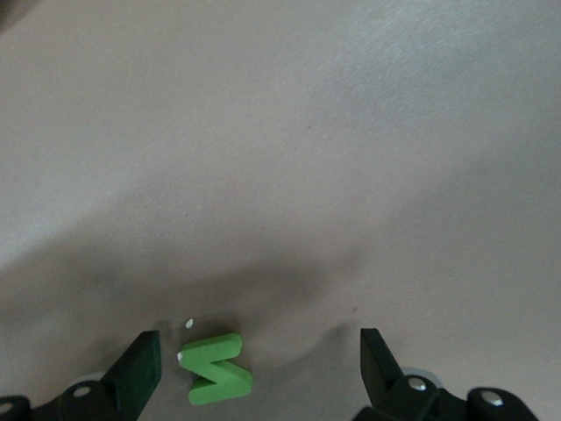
### From the fingertips, how would one move along the gripper's axes to arrive at the green zigzag letter at (224, 381)?
0.7 inches left, 0.9 inches down, 0.1 inches back.

